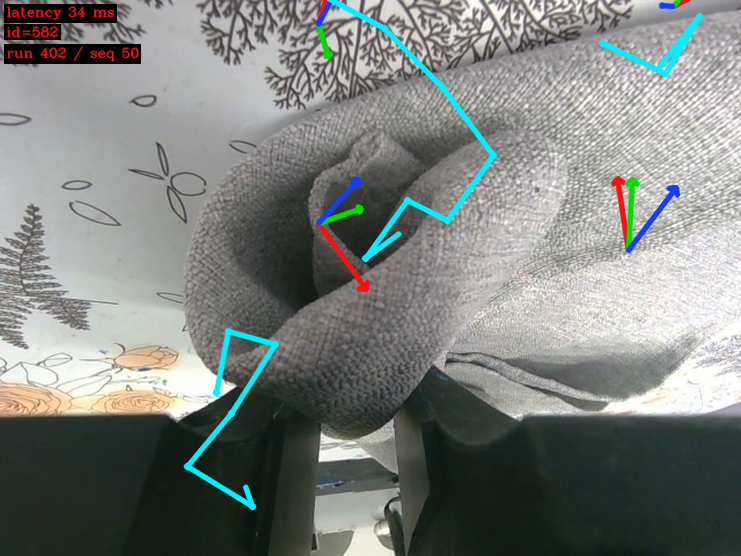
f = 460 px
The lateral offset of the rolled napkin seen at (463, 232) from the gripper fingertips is 1.9 cm to the right.
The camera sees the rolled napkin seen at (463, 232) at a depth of 8.0 cm.
